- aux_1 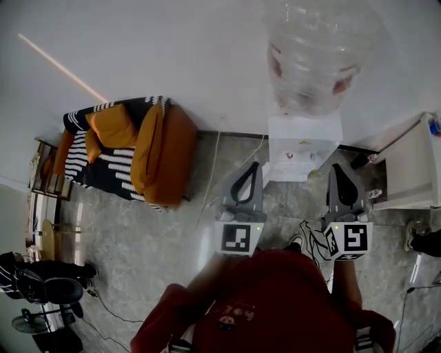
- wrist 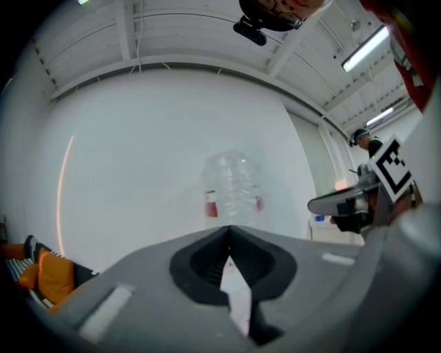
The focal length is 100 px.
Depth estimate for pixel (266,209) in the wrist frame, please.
71.9 centimetres

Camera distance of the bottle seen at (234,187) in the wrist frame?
37.8 centimetres

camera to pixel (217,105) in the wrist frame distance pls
87.7 centimetres

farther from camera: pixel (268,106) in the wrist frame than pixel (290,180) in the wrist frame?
Yes

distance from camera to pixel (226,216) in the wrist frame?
34.8 centimetres

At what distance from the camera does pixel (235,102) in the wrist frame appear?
96.9 centimetres

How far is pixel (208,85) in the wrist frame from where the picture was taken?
95.1 centimetres

